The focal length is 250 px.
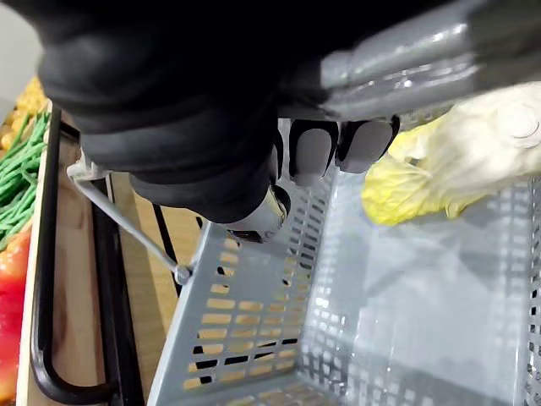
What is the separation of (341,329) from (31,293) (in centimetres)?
36.4

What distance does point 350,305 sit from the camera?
291 millimetres

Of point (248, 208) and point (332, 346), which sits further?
point (332, 346)

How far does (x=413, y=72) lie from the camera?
56mm

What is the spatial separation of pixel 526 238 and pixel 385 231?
0.114 metres

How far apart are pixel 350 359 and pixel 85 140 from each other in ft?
0.993

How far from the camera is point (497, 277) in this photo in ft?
0.731

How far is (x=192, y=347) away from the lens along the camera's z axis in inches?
8.70

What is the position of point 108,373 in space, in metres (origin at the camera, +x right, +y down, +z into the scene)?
(-0.177, 0.184, 0.289)

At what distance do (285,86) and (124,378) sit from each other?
1.157 feet

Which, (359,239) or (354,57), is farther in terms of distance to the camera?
(359,239)

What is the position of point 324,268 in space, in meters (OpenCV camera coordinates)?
(0.077, 0.071, 0.326)

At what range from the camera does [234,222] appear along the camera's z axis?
9.6cm

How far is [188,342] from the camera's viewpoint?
217 mm

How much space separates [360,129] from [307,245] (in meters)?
0.241

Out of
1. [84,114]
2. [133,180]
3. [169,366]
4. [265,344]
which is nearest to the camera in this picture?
[84,114]

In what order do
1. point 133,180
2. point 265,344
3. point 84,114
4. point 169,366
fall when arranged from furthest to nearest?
1. point 265,344
2. point 169,366
3. point 133,180
4. point 84,114

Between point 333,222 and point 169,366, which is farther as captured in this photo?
point 333,222

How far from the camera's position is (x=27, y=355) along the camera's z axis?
9.69 inches

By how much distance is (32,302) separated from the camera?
0.941 ft

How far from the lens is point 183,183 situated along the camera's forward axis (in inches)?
2.86

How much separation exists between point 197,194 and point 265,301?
0.229 metres

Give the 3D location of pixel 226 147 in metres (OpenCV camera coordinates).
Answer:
(-0.009, -0.016, 0.063)
